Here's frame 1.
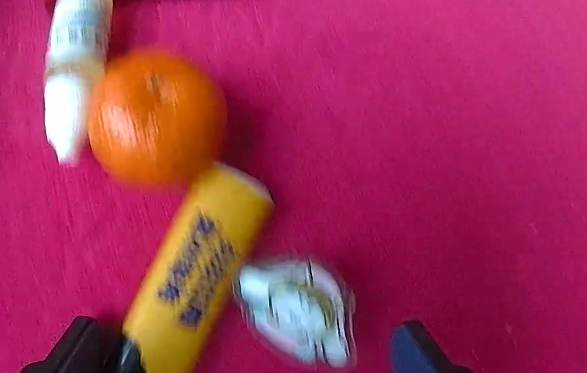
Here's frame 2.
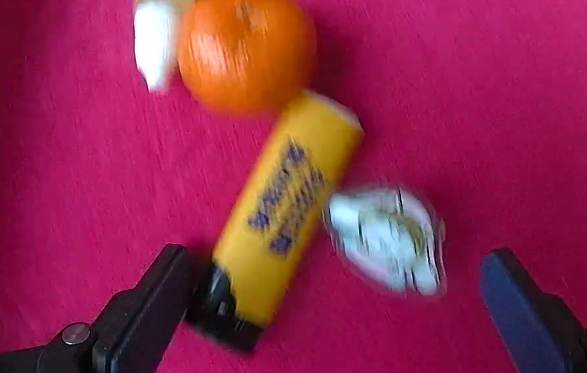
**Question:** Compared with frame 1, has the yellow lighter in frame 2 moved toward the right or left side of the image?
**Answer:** Right.

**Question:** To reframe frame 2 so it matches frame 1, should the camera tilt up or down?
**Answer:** Up.

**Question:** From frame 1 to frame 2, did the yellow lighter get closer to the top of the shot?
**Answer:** Yes.

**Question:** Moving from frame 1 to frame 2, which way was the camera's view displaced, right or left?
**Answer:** Left.

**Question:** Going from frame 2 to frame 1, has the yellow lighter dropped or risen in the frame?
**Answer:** Dropped.

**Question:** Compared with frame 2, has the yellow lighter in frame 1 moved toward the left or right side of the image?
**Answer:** Left.

